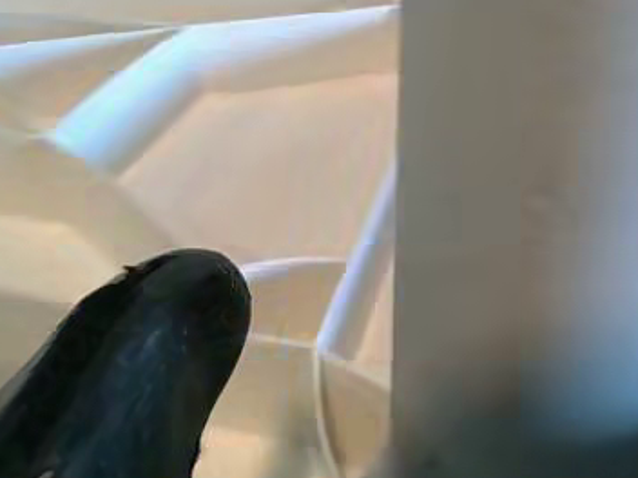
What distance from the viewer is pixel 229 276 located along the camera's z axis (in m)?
0.096

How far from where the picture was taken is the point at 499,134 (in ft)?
0.166

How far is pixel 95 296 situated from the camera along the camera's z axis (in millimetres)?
80

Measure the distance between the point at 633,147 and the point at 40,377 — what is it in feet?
0.176

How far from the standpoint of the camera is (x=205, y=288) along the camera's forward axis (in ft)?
0.290

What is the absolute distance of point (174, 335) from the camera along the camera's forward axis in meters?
0.080

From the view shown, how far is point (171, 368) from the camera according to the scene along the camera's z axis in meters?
0.080

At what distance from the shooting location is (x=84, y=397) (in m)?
0.067

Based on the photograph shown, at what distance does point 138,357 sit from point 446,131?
38mm

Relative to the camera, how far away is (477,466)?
6.7 cm

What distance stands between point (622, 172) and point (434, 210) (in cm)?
1.6

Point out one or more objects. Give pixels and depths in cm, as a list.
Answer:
- leg [586,145]: 4.8 cm

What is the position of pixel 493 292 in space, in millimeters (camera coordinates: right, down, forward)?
(14, 4, 57)

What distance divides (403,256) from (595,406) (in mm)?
20

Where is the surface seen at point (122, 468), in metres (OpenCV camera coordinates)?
(-0.018, 0.021, 0.070)
